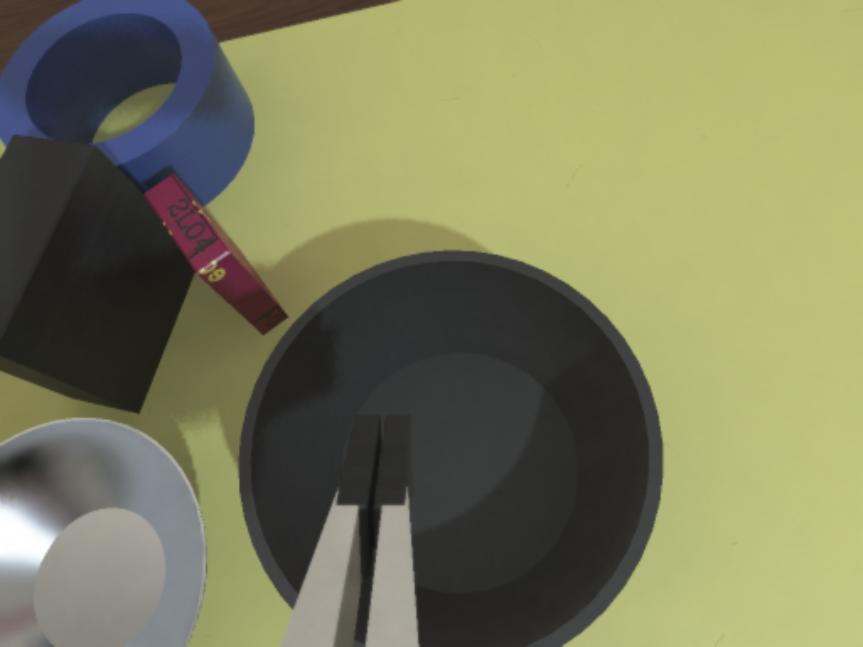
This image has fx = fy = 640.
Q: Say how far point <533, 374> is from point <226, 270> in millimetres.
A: approx. 126 mm
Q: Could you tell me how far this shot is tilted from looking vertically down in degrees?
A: approx. 22 degrees
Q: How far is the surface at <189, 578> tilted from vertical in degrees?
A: approx. 48 degrees
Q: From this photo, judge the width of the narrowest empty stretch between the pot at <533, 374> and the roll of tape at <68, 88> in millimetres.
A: approx. 114 mm
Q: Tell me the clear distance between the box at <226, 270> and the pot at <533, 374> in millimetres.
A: approx. 35 mm
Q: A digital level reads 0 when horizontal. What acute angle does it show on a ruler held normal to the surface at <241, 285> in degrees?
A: approx. 0 degrees
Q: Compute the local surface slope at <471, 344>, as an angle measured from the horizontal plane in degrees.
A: approx. 61 degrees
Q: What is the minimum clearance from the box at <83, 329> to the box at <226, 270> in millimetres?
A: approx. 9 mm
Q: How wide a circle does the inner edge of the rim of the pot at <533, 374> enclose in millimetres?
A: approx. 127 mm
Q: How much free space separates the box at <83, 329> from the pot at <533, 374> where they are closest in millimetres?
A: approx. 76 mm
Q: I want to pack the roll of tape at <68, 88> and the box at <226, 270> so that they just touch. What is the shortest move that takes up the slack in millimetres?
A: approx. 34 mm
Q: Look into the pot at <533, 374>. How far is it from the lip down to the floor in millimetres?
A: approx. 53 mm
